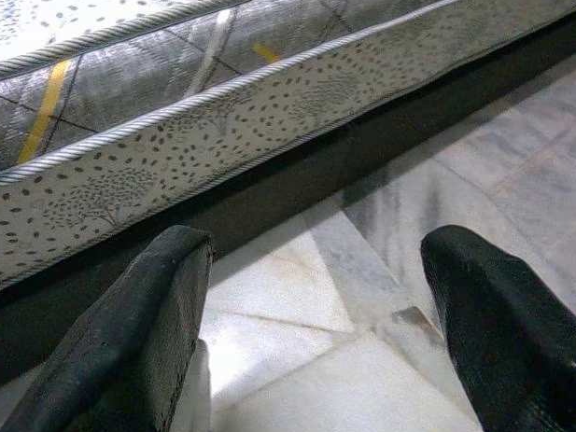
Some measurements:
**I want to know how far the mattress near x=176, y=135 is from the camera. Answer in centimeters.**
36.5 centimeters

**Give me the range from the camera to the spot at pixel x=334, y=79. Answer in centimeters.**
44.7 centimeters

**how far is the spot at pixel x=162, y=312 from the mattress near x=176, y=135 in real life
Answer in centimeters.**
32.6 centimeters

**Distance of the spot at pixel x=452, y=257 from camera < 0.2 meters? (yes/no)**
yes

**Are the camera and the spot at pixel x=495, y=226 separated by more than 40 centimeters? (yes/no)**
yes

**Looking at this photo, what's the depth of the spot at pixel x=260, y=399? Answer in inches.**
22.2 inches

